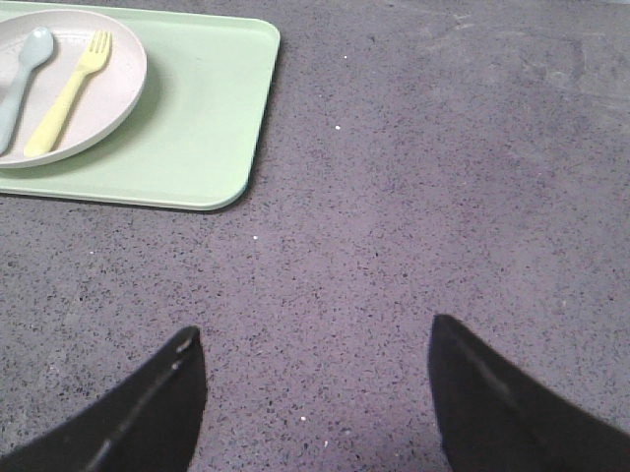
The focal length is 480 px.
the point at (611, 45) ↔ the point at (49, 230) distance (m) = 0.590
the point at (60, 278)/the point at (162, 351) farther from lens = point at (60, 278)
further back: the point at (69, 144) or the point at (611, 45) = point at (611, 45)
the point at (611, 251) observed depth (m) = 0.375
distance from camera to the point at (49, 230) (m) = 0.377
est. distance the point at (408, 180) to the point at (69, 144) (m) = 0.298
